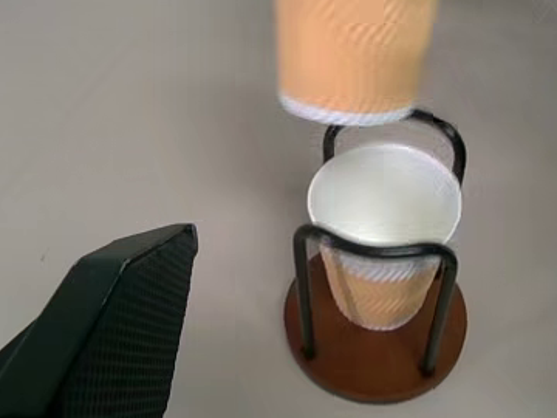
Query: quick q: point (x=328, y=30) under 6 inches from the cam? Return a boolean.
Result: false
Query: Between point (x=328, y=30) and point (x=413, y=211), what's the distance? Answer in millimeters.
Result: 102 millimeters
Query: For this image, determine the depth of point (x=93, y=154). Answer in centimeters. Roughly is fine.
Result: 46 centimeters
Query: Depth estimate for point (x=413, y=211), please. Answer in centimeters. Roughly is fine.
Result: 30 centimeters
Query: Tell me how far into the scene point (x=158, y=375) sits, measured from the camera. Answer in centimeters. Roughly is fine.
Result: 9 centimeters
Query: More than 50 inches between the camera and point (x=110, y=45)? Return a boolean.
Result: false
